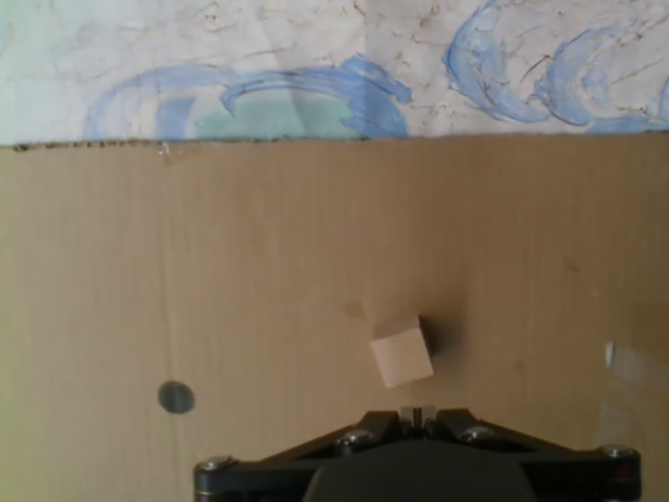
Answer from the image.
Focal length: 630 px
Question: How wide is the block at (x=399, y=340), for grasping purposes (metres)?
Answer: The width across the block at (x=399, y=340) works out to 0.029 metres.

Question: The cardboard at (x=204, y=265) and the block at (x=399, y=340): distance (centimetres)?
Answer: From the cardboard at (x=204, y=265) to the block at (x=399, y=340) it is 12.7 centimetres.

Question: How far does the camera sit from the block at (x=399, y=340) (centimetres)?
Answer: The distance between the lens and the block at (x=399, y=340) is 36.5 centimetres.

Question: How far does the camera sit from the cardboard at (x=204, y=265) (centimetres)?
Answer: In this image, the depth of the cardboard at (x=204, y=265) is roughly 38.1 centimetres.

